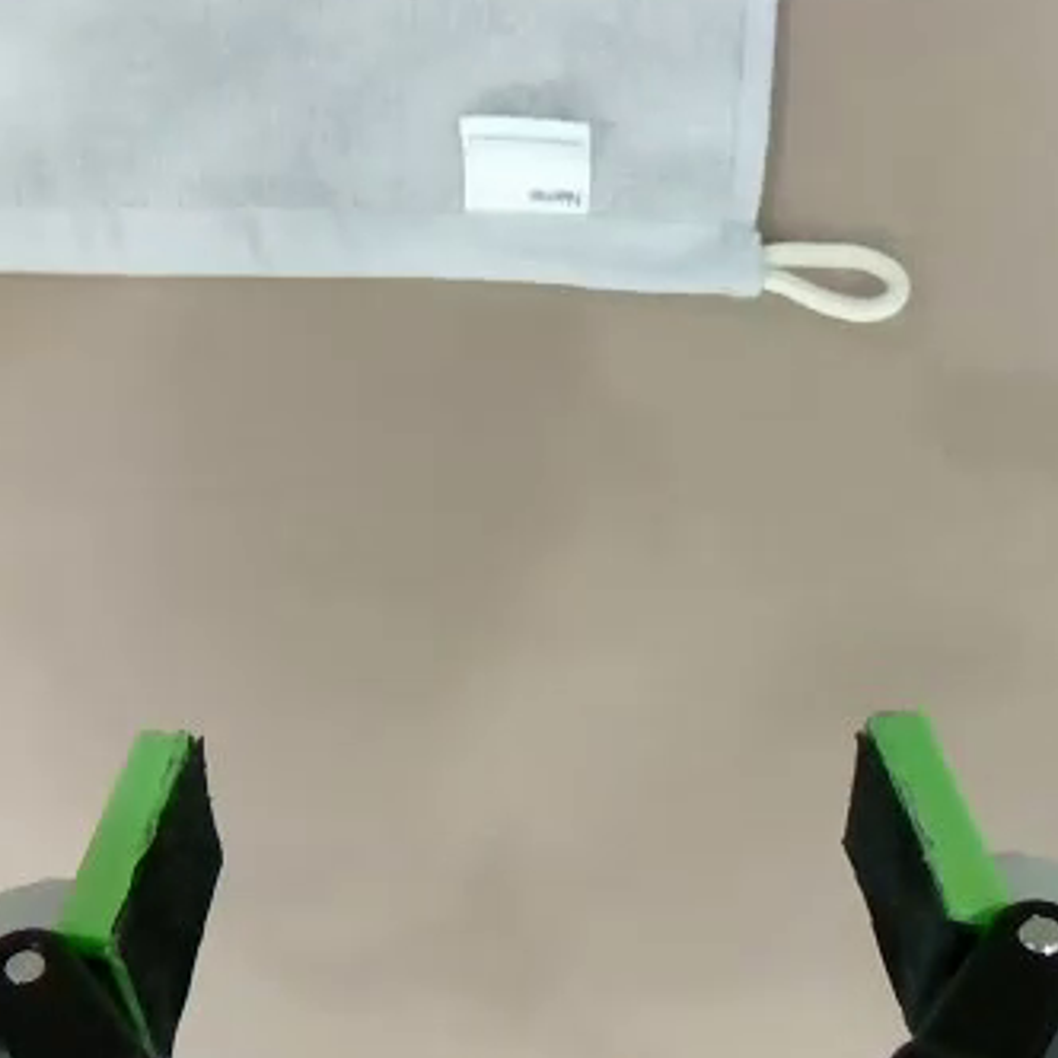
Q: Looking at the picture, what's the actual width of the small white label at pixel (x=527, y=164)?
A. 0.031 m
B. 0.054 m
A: A.
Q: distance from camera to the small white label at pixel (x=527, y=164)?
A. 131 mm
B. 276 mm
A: B.
